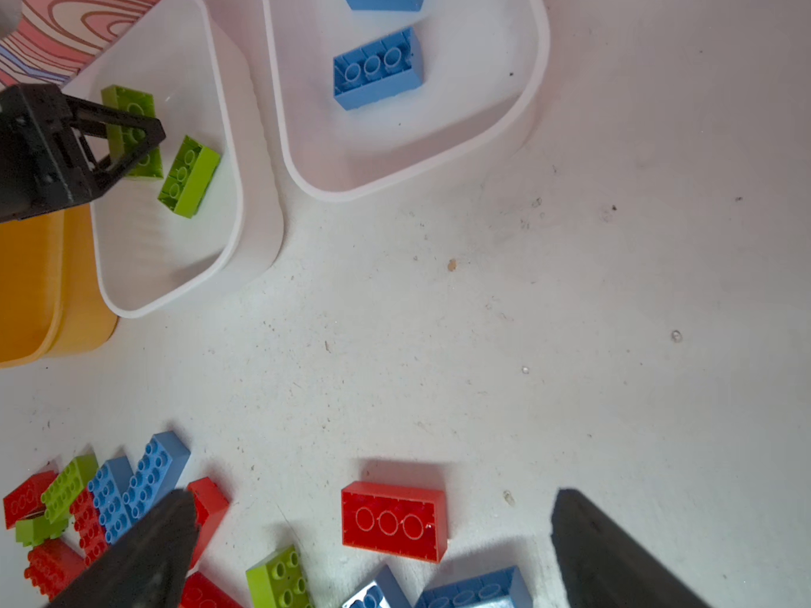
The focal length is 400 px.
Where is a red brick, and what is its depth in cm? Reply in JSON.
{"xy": [395, 537], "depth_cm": 24.0}
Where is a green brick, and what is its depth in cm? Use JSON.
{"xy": [128, 104], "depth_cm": 31.5}
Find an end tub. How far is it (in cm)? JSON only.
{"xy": [538, 43], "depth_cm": 19.3}
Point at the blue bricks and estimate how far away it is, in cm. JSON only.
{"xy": [378, 67], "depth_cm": 28.1}
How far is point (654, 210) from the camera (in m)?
0.220
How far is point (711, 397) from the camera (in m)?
0.200
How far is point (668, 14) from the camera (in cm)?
22.9
